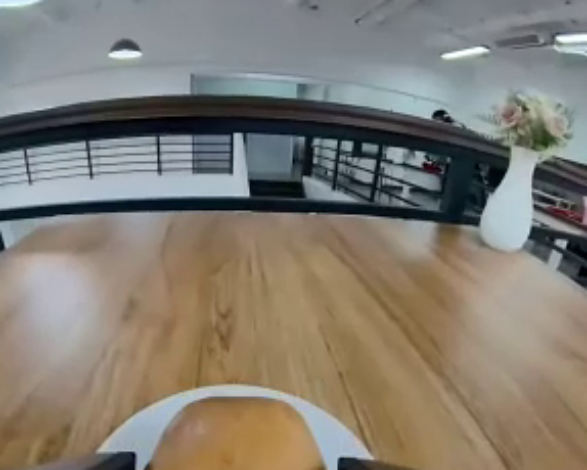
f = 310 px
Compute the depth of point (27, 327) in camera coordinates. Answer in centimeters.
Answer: 21 cm
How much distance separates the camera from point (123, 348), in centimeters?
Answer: 21 cm
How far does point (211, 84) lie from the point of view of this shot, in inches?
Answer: 230 in
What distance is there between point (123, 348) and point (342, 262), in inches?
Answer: 12 in
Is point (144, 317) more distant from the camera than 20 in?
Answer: no
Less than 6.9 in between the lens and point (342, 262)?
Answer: no
